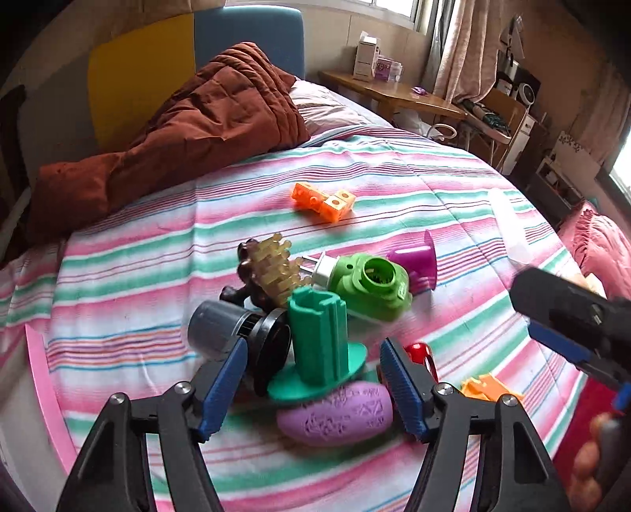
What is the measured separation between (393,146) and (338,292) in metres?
0.346

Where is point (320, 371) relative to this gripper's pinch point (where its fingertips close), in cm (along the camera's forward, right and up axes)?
(0.1, 0.4, -2.1)

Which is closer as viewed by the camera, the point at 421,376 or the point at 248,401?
the point at 421,376

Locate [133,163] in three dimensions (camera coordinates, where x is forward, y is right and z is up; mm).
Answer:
(218, -226, 141)

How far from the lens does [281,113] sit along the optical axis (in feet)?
1.036

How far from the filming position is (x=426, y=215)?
280 mm

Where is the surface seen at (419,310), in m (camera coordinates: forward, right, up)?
(0.203, 0.096, -0.033)

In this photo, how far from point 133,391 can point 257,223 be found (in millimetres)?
198

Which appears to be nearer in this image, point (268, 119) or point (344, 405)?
point (344, 405)

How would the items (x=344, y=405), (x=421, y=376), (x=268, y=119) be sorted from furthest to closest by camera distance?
1. (x=268, y=119)
2. (x=344, y=405)
3. (x=421, y=376)

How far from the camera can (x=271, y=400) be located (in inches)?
5.87

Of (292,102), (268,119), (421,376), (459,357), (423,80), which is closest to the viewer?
(421,376)

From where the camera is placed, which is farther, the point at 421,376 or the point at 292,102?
the point at 292,102

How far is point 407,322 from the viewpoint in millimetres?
195

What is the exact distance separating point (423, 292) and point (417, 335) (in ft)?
0.153

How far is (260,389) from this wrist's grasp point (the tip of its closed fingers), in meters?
0.049

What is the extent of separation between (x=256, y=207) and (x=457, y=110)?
3.485ft

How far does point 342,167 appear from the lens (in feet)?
1.050

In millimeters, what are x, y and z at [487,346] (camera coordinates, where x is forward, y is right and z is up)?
(183, 169, -70)

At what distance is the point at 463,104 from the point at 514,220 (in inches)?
54.32

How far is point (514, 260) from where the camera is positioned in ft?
0.842

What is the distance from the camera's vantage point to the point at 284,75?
0.425 metres

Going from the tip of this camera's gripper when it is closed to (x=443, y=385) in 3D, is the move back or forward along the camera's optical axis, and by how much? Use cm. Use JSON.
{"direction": "back", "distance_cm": 5.9}

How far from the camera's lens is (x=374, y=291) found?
0.169 metres

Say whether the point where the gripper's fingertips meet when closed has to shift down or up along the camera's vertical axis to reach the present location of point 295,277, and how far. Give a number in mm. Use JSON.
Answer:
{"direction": "up", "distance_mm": 33}

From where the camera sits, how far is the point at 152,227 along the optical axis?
0.227 metres

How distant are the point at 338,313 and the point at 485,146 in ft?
6.335
